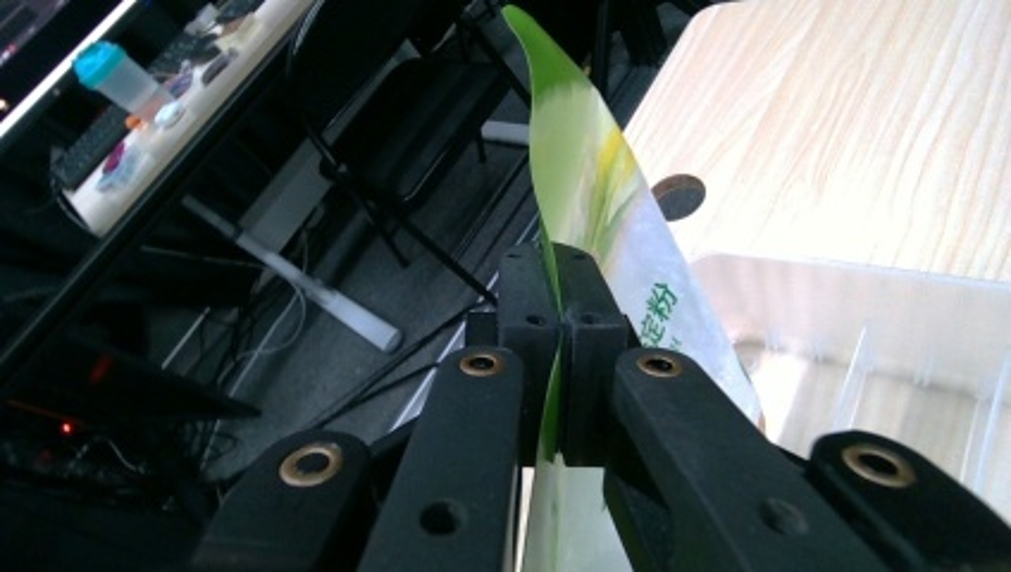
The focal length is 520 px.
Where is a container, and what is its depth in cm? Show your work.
Location: (110, 75)
Endpoints: (108, 96), (136, 64)
Size in pixels = sqrt((136 - 108)**2 + (96 - 64)**2) = 43 px
Real size ~ 8.0 cm
Depth = focal length * real size / size in pixels = 520 * 8.0 / 43 = 96.7 cm
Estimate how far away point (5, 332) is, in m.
1.001
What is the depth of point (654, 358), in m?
0.078
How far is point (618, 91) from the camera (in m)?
1.580
